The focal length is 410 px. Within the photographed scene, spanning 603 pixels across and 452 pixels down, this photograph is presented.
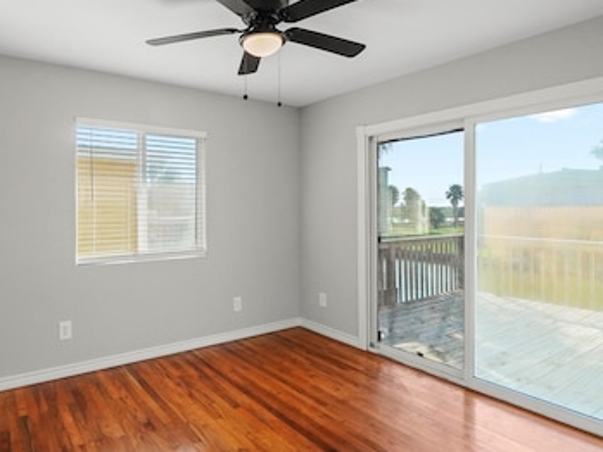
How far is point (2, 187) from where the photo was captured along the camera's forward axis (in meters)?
2.60

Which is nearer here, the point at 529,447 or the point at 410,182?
the point at 529,447

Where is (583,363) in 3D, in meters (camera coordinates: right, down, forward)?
(1.66, 0.82, 2.92)

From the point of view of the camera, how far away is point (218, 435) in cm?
239

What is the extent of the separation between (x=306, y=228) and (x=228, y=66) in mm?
1988

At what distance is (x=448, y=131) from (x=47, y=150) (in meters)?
3.08

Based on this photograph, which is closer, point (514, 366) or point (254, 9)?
point (254, 9)

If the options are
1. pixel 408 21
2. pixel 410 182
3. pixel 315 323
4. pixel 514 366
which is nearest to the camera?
pixel 408 21

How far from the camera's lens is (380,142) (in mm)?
3925

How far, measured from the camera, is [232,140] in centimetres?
395

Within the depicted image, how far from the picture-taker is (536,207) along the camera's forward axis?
3021 millimetres

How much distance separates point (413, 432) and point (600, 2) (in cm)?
259

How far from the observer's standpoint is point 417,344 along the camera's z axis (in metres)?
3.77

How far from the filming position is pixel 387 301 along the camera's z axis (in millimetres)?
3968

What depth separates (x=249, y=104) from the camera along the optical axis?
4.09 metres

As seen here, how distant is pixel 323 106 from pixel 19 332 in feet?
11.1

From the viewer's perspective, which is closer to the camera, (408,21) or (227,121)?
(408,21)

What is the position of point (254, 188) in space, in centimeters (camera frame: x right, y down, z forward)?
(-51, -39, 417)

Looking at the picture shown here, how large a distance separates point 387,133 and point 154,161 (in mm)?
2071

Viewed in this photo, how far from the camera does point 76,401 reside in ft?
8.59

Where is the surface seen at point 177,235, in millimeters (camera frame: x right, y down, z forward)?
(-1164, 80, 3650)

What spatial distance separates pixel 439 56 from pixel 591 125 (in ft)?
3.39

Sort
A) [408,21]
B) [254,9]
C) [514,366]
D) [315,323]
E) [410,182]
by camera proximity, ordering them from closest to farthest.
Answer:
[254,9]
[408,21]
[514,366]
[410,182]
[315,323]
